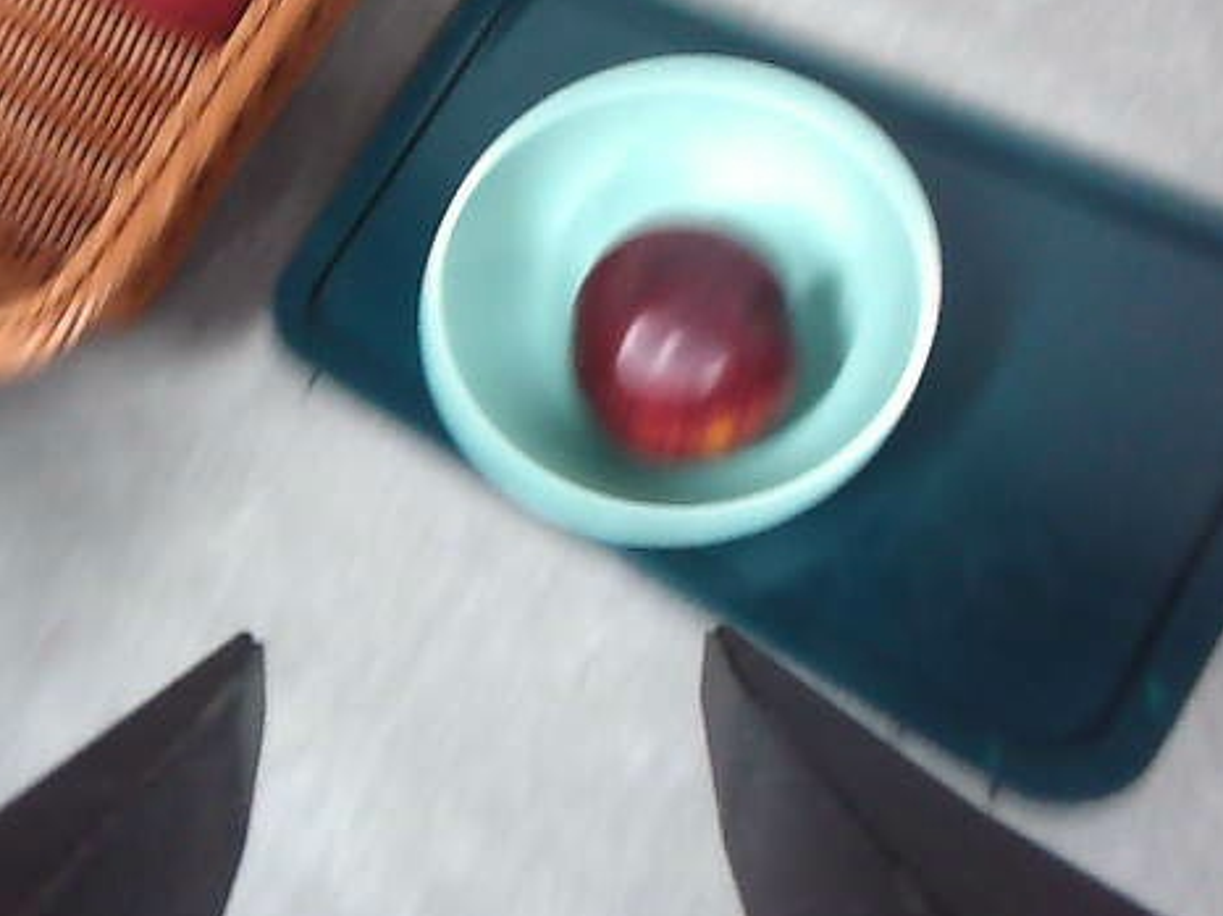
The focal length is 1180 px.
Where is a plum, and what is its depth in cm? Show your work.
Pixel: (678, 345)
Edges: (684, 227), (684, 460)
Apparent span = 460 - 227 = 233 px
Physical span: about 5.8 cm
Depth = focal length * physical span / apparent span = 1180 * 5.8 / 233 = 29.4 cm
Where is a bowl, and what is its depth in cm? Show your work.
Pixel: (513, 284)
Edges: (567, 528), (794, 75)
Apparent span = sqrt((794 - 567)^2 + (528 - 75)^2) = 507 px
Physical span: about 12.5 cm
Depth = focal length * physical span / apparent span = 1180 * 12.5 / 507 = 29.1 cm
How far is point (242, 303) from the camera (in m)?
0.375
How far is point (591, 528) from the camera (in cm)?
28.7
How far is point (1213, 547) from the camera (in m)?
0.291
